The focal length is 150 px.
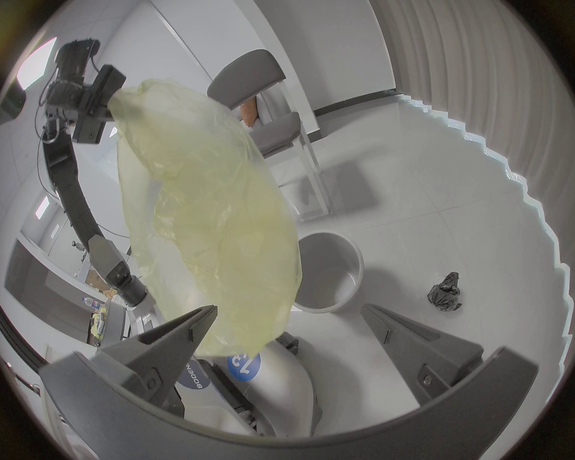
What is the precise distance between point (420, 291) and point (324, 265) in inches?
14.35

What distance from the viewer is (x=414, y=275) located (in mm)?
446

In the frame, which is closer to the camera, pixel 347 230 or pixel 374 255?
pixel 374 255

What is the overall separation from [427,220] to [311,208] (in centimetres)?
57.3

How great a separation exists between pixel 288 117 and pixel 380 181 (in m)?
0.57

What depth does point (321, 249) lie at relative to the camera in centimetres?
50.0

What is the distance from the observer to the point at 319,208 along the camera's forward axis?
825mm

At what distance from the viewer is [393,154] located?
0.80m

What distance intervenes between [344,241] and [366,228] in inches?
11.93

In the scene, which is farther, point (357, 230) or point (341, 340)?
point (357, 230)

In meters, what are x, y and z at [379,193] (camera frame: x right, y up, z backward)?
(0.462, 0.187, -0.700)

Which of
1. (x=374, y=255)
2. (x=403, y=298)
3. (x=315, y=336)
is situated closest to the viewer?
(x=403, y=298)

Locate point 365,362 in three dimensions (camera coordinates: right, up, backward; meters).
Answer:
(0.250, -0.424, -0.373)

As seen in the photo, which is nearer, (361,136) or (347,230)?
(347,230)

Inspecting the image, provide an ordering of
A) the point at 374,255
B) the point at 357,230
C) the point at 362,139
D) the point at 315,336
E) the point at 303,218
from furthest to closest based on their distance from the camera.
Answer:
the point at 362,139, the point at 303,218, the point at 357,230, the point at 374,255, the point at 315,336

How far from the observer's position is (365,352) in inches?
15.38

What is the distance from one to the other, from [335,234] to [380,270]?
27.7 cm

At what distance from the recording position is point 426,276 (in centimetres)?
42.1

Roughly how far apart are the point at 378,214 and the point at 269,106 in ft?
3.72

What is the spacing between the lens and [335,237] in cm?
42.5

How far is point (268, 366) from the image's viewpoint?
289mm

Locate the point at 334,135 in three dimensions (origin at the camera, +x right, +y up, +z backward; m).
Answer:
(0.419, 0.839, -1.219)

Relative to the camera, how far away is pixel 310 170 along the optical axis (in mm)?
587
